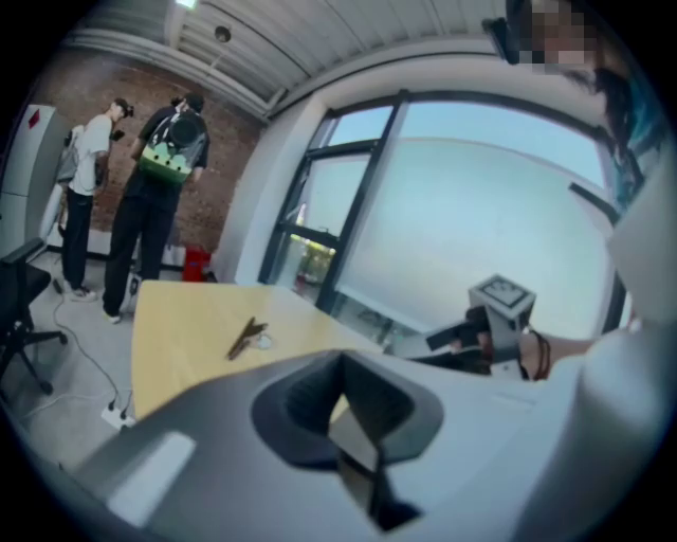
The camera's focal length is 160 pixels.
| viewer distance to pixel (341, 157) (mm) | 1325 |
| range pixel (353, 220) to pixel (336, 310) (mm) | 704 |
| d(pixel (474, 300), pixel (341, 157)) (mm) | 1625 |
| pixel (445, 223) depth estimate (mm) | 802 |
